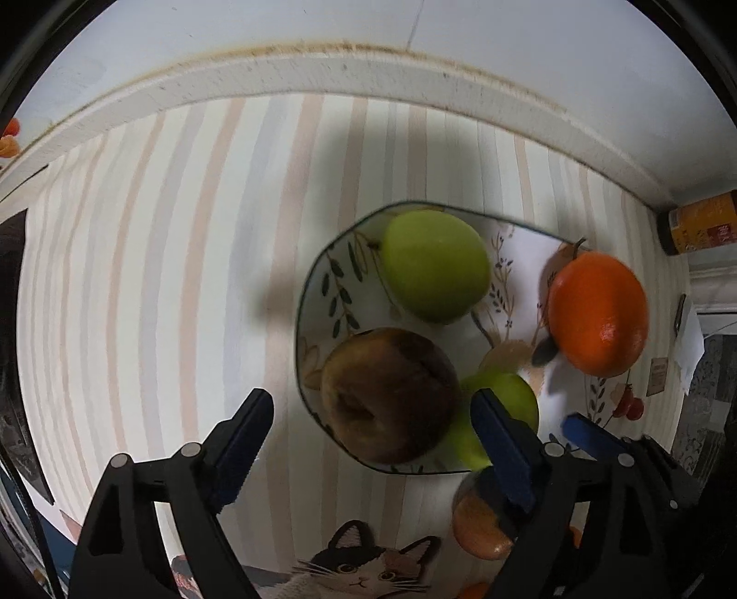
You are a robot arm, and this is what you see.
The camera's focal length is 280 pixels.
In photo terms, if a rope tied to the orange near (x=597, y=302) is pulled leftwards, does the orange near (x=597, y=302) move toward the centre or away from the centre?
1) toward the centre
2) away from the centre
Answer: 1)
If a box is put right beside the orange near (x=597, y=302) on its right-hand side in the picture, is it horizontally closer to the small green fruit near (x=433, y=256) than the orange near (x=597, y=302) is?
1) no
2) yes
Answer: 1)
